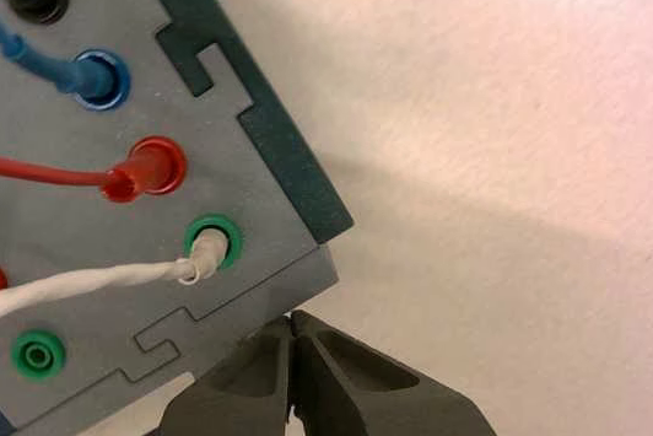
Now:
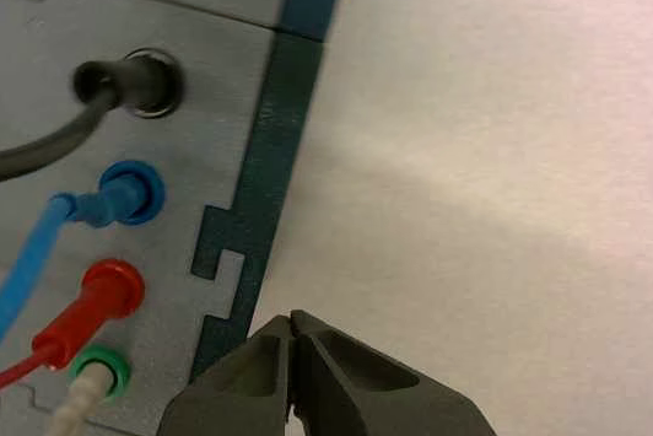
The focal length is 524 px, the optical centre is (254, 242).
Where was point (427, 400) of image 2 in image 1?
on the gripper
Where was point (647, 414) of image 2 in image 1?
out of view
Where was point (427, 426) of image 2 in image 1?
on the gripper
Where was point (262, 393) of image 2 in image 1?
on the gripper
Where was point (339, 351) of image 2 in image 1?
on the gripper
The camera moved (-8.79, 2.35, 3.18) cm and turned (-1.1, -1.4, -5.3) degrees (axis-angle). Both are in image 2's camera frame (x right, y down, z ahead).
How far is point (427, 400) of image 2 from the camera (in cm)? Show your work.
Match in image 1: it moves with the camera, so can't triangulate
Estimated depth: about 8.4 cm
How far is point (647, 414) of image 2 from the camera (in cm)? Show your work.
Match in image 1: out of view, so can't triangulate
Estimated depth: about 20.5 cm
